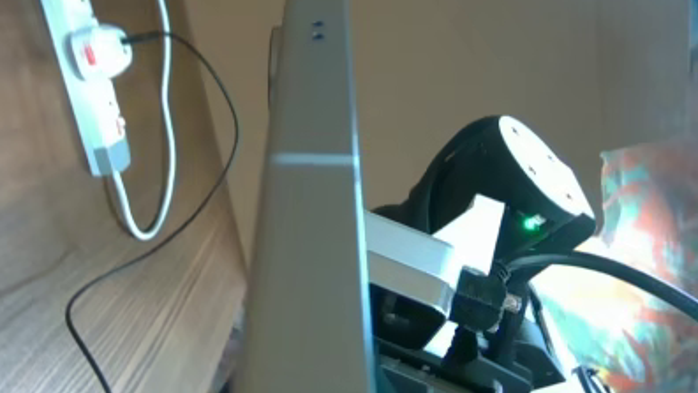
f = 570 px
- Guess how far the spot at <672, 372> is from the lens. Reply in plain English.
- From where the picture was taken, the spot at <672, 372> is about 3.276 m away.
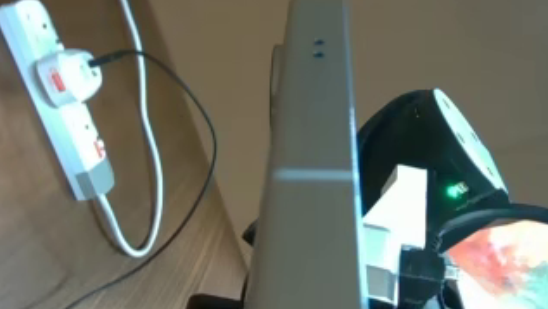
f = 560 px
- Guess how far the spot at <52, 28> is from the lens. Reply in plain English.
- From where the picture was taken, the spot at <52, 28> is about 0.590 m away.
